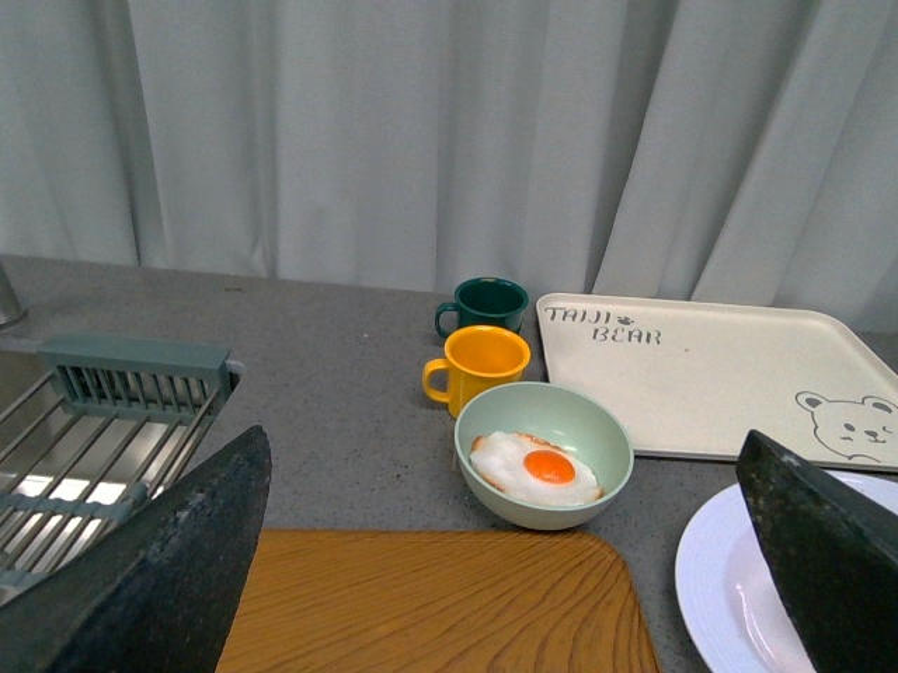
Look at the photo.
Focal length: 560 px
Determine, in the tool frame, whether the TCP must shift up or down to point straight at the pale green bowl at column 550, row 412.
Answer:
down
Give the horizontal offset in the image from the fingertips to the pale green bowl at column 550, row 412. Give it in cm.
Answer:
right 7.7
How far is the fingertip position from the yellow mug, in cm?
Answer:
42.3
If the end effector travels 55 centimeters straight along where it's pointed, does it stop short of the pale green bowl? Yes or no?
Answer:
No
